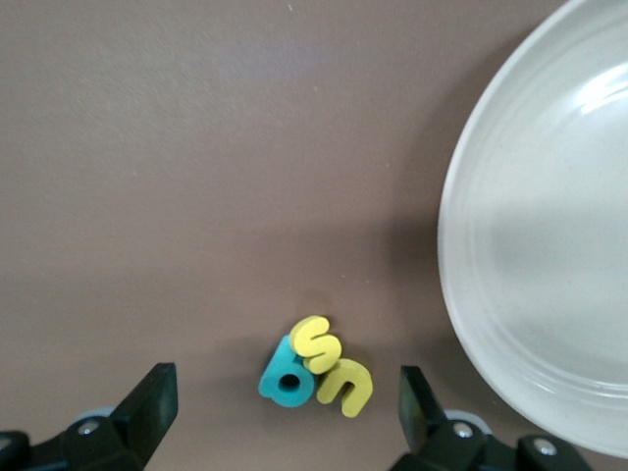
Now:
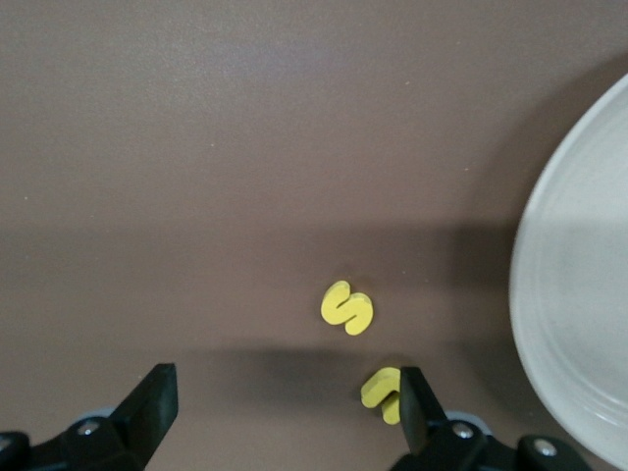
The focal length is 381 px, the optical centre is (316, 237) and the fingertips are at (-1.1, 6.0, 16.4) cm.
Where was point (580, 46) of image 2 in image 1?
[476, 33]
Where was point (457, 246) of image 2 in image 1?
[390, 242]
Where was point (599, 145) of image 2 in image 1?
[509, 125]
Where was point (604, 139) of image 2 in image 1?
[513, 119]
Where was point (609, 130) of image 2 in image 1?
[516, 110]
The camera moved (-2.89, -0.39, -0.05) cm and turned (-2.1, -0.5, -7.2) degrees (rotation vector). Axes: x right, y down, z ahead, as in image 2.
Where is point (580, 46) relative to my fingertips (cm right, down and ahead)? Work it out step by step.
Match in image 1: (476, 33)
Lens distortion: small
With the camera's turn undone = (476, 33) rotated by (2.1, 0.5, 7.2) degrees = (509, 36)
Shift in x = 509 − 580 = -71 px
Pixels from centre = 509 − 316 = 193 px
Depth = (focal length × move right − pixels from centre × move ahead) / shift = (381 × (-2.89) − 193 × (-0.05)) / (-71) = (-1101.09 − (-9.65)) / (-71) = -1091.44 / (-71) = 15.4 cm
Right of the camera ≈ 10.8 cm
Down from the camera ≈ -7.8 cm
From the fingertips = (right, down, depth) − fingertips = (10.8, -7.8, 15.4) − (-1.1, 6.0, 16.4) = (11.9, -13.8, -1.0) cm
Between the fingers? no
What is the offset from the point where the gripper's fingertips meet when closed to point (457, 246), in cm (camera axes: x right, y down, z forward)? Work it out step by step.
Match in image 1: (390, 242)
Lens distortion: small
With the camera's turn undone = (390, 242) rotated by (2.1, 0.5, 7.2) degrees = (393, 238)
Shift in x = 393 − 457 = -64 px
Pixels from centre = 393 − 316 = 77 px
Depth = (focal length × move right − pixels from centre × move ahead) / shift = (381 × (-2.89) − 77 × (-0.05)) / (-64) = (-1101.09 − (-3.85)) / (-64) = -1097.24 / (-64) = 17.1 cm
Right of the camera = (x − centre x) × depth / focal length = (457 − 316) × 17.1 / 381 = 6.3 cm
Down from the camera = (y − centre y) × depth / focal length = (246 − 237) × 17.1 / 381 = 0.4 cm
From the fingertips = (right, down, depth) − fingertips = (6.3, 0.4, 17.1) − (-1.1, 6.0, 16.4) = (7.4, -5.6, 0.7) cm
Between the fingers? no
